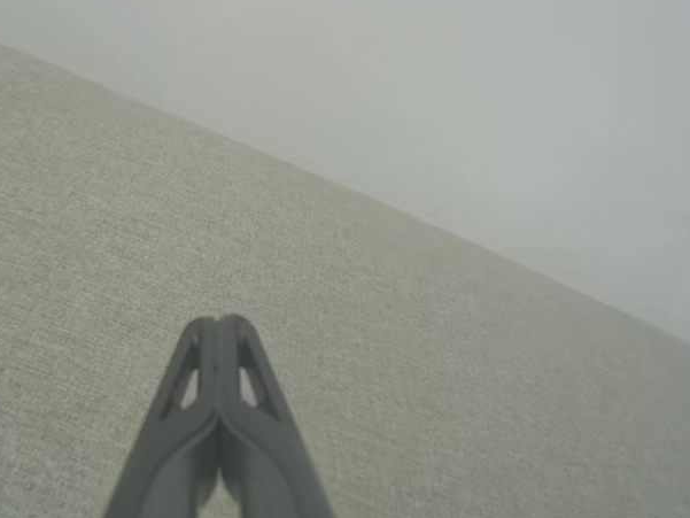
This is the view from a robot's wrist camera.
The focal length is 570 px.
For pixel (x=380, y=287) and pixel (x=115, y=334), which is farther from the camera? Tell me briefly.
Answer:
pixel (x=380, y=287)
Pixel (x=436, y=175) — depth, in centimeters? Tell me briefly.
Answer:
Close to 70.1cm.
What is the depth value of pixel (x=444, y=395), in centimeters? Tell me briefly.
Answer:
I'd estimate 30.0cm.
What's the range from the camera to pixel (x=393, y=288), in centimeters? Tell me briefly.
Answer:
Its depth is about 36.2cm.
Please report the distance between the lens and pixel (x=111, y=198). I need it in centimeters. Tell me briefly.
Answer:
The depth is 29.9cm.
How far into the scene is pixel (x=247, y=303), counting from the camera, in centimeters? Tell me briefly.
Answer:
I'd say 28.1cm.
